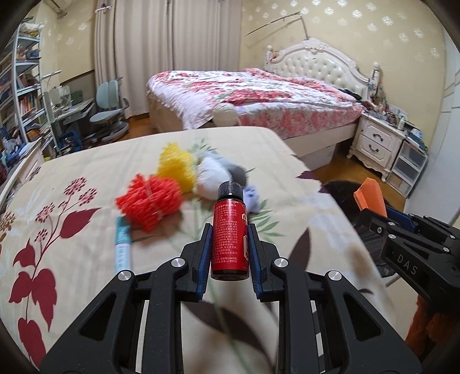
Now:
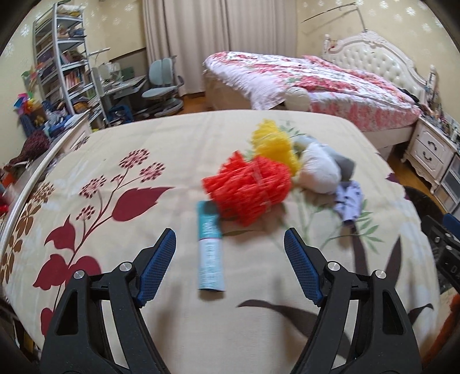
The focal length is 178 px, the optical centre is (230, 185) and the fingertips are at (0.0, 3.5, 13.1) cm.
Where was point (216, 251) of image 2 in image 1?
[125, 253]
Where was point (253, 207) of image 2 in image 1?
[146, 217]
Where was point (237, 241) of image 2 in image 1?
[142, 245]
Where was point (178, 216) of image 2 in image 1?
[104, 230]
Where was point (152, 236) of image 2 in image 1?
[87, 248]
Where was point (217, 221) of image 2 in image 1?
[128, 230]
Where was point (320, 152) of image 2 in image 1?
[212, 164]
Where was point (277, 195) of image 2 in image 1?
[165, 205]
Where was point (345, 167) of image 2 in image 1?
[238, 174]
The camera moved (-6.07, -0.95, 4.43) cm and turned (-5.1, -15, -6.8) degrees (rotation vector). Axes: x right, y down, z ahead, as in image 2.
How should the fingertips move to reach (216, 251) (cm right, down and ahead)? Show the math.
Same point in image 1: (125, 253)
Lens distortion: too large to triangulate
Depth by eye: about 13.9 cm
Right of the camera: about -1.2 cm
Down from the camera: about 5.4 cm
From the fingertips = (right, down, depth) - fingertips = (-1.2, 5.4, 13.9) - (0.0, 3.5, 13.1) = (-1.2, 1.9, 0.8) cm
Is that point where the fingertips would close? no
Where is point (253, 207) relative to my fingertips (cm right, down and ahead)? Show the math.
Same point in image 1: (146, 217)
Lens distortion: too large to triangulate
Depth by eye: about 14.4 cm
Right of the camera = (x - centre x) * depth / focal length = (253 - 230) * 14.4 / 178 = 1.9 cm
Down from the camera = (y - centre y) * depth / focal length = (207 - 185) * 14.4 / 178 = 1.8 cm
From the fingertips = (right, down, depth) - fingertips = (1.9, 1.8, 14.4) - (0.0, 3.5, 13.1) = (1.9, -1.7, 1.3) cm
Is that point where the fingertips would close? no
